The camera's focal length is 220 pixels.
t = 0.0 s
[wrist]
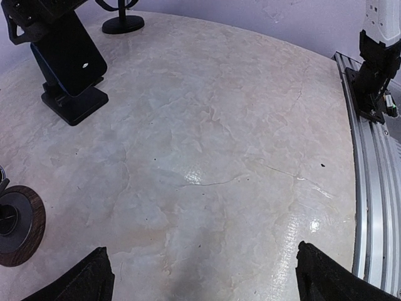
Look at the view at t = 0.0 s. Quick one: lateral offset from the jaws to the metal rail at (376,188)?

right: 0.238m

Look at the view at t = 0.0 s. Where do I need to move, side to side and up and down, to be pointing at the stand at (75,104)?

left: 0.181m, then up: 0.024m

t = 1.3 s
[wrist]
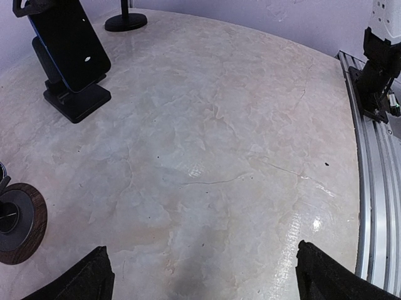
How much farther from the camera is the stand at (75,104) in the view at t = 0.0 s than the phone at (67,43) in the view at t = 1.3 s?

0.064m

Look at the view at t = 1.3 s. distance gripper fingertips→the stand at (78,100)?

0.282m

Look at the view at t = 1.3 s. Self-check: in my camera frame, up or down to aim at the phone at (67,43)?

up

